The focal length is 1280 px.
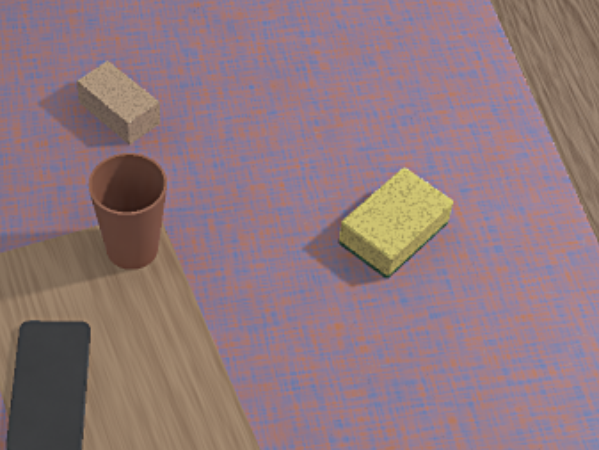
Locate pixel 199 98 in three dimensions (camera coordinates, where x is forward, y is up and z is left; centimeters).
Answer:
(153.2, 15.2, 11.9)

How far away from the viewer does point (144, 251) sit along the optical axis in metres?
1.352

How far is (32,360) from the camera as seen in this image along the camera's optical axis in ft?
4.238

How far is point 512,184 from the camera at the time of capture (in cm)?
148.2

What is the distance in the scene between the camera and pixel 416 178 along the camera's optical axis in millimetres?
1426

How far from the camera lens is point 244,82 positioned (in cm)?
155.2

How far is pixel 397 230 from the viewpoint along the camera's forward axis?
1382 mm

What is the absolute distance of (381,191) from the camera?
4.635 feet

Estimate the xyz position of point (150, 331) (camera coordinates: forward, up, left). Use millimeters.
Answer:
(1332, -112, 156)

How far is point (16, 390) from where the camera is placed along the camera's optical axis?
4.165 ft
